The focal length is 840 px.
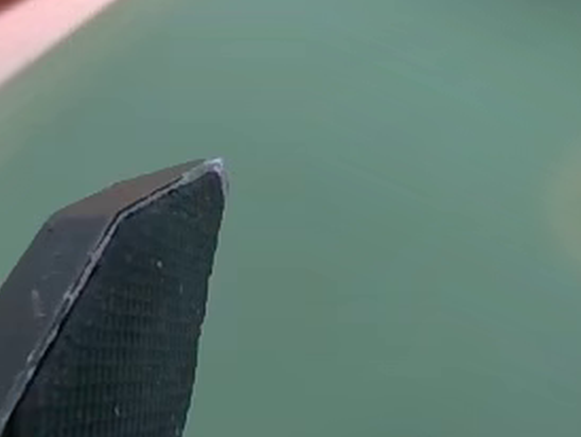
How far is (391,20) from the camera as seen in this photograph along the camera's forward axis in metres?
0.23

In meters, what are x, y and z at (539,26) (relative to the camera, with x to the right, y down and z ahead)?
(0.069, -0.053, 0.222)

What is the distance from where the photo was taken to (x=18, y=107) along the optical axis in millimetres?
220

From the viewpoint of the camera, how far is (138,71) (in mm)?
225

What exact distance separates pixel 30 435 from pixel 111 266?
16 mm

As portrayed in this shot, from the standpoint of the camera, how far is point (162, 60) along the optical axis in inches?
8.91

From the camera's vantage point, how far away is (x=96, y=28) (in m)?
0.24

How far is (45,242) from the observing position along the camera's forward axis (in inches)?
3.09

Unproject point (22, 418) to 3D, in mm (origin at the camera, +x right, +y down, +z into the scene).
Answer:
(-18, 14, 64)

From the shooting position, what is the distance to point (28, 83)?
226mm

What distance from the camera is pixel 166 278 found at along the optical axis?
0.09 meters

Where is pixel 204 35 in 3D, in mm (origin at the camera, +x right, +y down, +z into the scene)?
(-23, -50, 231)

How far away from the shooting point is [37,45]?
23.6 centimetres
